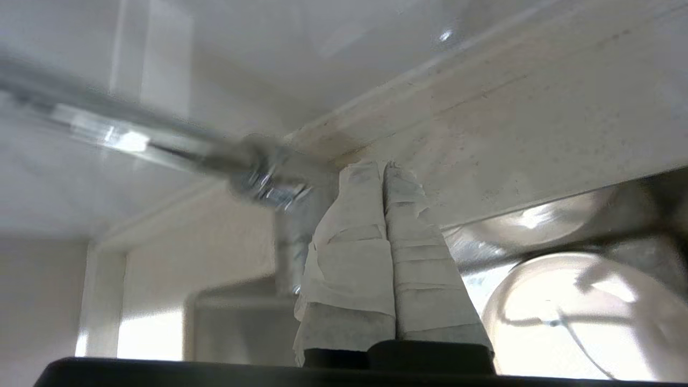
<question>How far do you reckon the point seen at column 581, row 316 is from point column 645, row 244?</question>
<answer>About 0.094 metres.</answer>
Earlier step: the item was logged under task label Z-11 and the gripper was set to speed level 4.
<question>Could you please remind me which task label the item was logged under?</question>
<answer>The item was logged under task label Z-11.</answer>
<question>What is the depth value of the point seen at column 581, row 316?</question>
<answer>About 0.357 metres.</answer>
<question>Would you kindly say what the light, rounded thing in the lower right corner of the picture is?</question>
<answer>A pale, round, shiny dish-like object</answer>
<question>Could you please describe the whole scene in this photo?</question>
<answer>The view looks past two gripper fingers wrapped in pale, wrinkled tape toward pale, smooth surfaces. A blurry, shiny metal fixture that looks like a faucet reaches in from the left. At the lower right there is a shiny metallic area with a pale round object in it.</answer>
<question>Next, the distance between point column 515, row 255 and point column 623, row 327.</question>
<answer>About 0.116 metres.</answer>
<question>How far does point column 213, row 331 lie from the point of view of this shot?</question>
<answer>About 0.473 metres.</answer>
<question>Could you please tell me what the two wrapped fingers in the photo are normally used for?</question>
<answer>They are normally used for gripping and holding objects.</answer>
